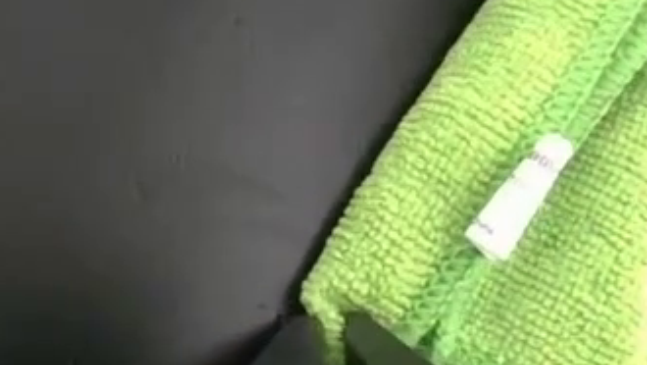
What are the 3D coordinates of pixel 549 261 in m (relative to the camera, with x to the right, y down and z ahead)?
(0.038, 0.014, 0.111)

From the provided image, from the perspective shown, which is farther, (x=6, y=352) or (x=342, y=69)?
(x=342, y=69)

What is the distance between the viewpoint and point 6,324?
0.08 meters

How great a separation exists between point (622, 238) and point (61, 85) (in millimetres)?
97

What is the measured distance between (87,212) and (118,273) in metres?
0.01

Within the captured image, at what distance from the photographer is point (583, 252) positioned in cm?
11.3

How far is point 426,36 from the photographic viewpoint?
119 millimetres

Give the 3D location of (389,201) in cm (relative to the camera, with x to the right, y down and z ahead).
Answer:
(1.0, 0.3, 10.2)

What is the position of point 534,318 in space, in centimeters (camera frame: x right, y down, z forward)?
(3.5, 2.3, 10.8)

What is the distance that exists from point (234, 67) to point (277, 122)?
0.01m

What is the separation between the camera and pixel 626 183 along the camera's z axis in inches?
4.61

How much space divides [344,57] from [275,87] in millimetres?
14

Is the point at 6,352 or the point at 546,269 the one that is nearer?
the point at 6,352

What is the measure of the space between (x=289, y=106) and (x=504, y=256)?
0.04 metres

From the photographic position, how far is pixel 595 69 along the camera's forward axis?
11.1 cm

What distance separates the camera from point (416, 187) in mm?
103

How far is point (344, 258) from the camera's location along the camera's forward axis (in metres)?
0.10

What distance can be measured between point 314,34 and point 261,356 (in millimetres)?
55

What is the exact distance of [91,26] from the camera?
9.7 centimetres

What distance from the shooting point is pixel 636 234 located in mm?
116
